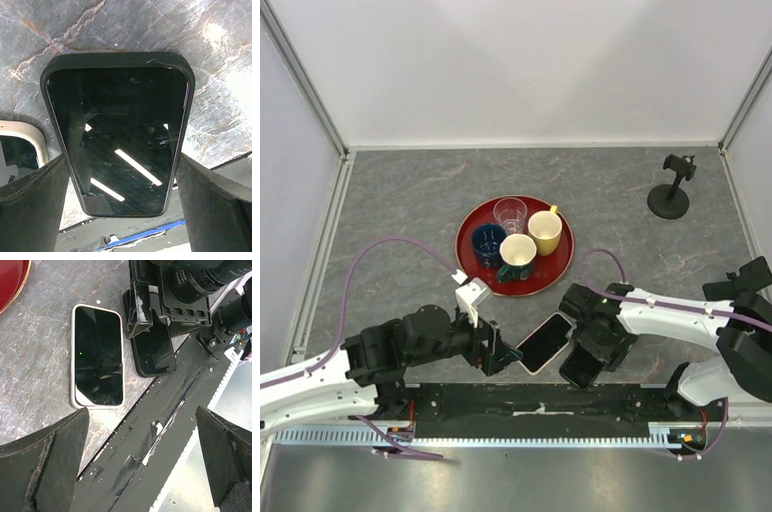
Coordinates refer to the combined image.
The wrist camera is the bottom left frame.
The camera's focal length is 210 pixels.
In order to align with the black rail at (x=152, y=433), should the arm translate left or right?
right

I need the distance from the fingertips to the white-cased phone at (x=97, y=354). Use meters.
about 0.171m

How far ahead, along the approach direction, is the black rail at (x=152, y=433) from the gripper fingers in meters?
about 0.070m

